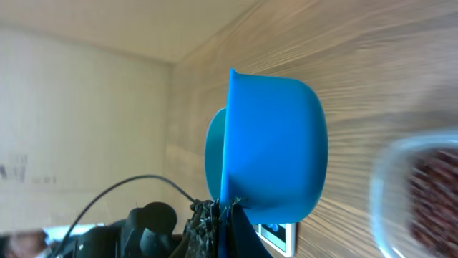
the bowl at (390, 199) forward separation from fingertips along the tool axis = 8 cm
L/R of the bowl at (390, 199) w.r.t. gripper = Right
